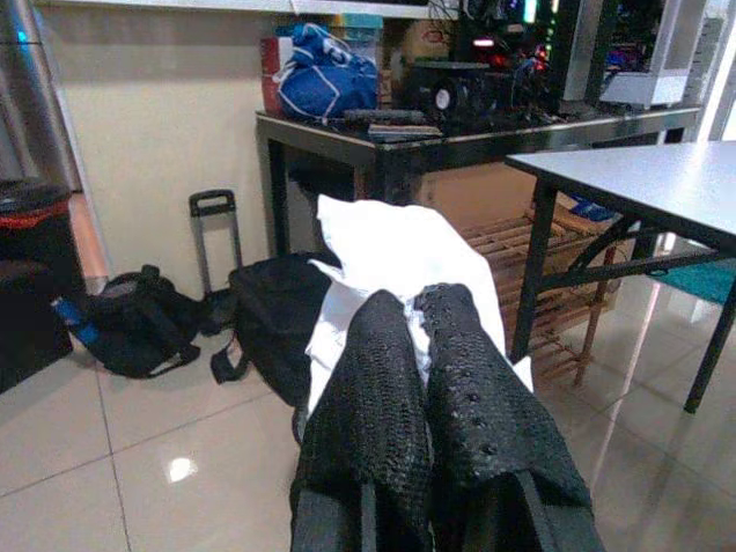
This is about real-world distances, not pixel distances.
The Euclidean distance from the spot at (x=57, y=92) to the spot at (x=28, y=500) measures 89.8 centimeters.
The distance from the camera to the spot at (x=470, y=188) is 108.6 centimeters.
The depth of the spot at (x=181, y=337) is 119.9 centimeters.
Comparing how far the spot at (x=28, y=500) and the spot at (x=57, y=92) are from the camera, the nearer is the spot at (x=28, y=500).
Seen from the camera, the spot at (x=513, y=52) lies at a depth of 120.8 centimeters.
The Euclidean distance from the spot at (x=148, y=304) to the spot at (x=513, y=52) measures 111.4 centimeters.
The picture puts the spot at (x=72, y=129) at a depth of 115.5 centimeters.
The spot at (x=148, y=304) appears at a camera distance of 112.6 centimeters.
